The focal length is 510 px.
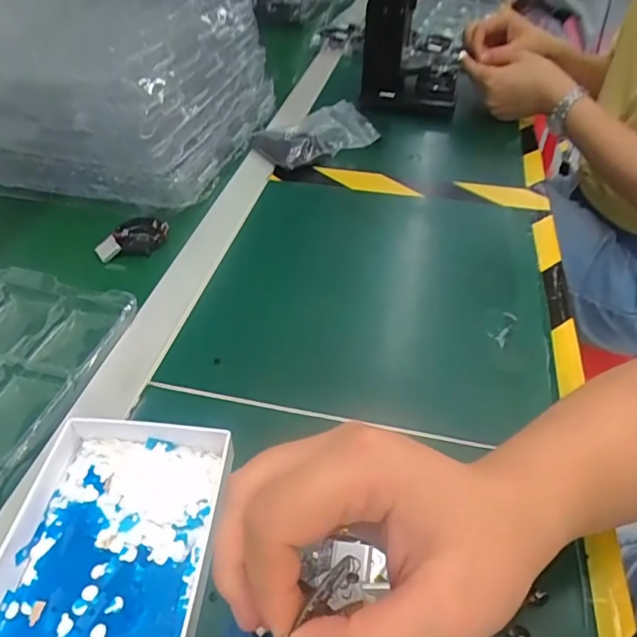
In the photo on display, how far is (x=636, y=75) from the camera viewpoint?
756 millimetres

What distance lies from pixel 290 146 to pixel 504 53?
0.287 metres

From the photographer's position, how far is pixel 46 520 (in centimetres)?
28.2

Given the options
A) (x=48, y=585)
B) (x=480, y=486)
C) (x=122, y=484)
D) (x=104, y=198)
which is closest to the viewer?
(x=480, y=486)

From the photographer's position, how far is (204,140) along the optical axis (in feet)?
1.883

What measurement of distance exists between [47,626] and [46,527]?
2.06 inches

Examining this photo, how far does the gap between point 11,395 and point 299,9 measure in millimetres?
943

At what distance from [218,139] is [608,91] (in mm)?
553

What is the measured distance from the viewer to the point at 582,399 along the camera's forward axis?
0.284m

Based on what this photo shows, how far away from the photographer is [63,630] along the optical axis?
0.243m

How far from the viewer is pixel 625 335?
720mm

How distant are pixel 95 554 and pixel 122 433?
0.229ft

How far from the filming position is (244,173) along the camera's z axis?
0.575 m

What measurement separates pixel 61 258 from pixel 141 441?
357 mm

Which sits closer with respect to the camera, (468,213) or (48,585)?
(48,585)

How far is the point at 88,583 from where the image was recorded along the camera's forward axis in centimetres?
25.6

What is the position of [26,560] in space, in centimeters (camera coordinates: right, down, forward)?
(-15.1, 12.6, 26.4)

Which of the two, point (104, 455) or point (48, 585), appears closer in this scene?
point (48, 585)

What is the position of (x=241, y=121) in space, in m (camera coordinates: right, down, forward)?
(-0.091, -0.234, 0.607)

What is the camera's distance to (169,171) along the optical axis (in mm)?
507

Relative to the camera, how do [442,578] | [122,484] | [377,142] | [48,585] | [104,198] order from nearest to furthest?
[442,578] → [48,585] → [122,484] → [104,198] → [377,142]

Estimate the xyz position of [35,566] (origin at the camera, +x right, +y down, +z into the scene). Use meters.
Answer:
(-0.147, 0.129, 0.266)
